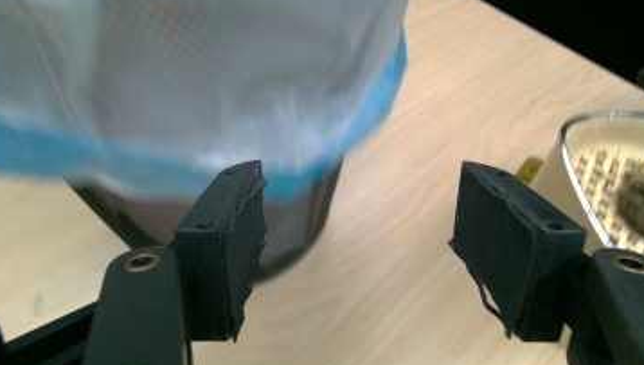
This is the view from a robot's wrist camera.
Q1. Please determine how far apart the point at x=474, y=33 and the tub located at x=578, y=128 are. I need it in centimetres.
A1. 33.9

Q2. What's the camera depth reading for the point at x=412, y=275? I need it in centimetres.
A2. 33.8

Q3. Find the depth of the point at x=63, y=265. I need it in centimetres.
A3. 32.5

Q4. How far away from the viewer does the bin located at x=299, y=227 sit? I need it in centimetres.
A4. 29.5

Q5. From where this photo was taken, how far away is the tub located at x=578, y=128? I need it in centimetres.
A5. 27.9

Q6. Which is the far one, the point at x=474, y=33 or the point at x=495, y=353?
A6. point at x=474, y=33

Q7. Please report the distance between the lens and the point at x=491, y=146. I need it in centimetres.
A7. 43.2

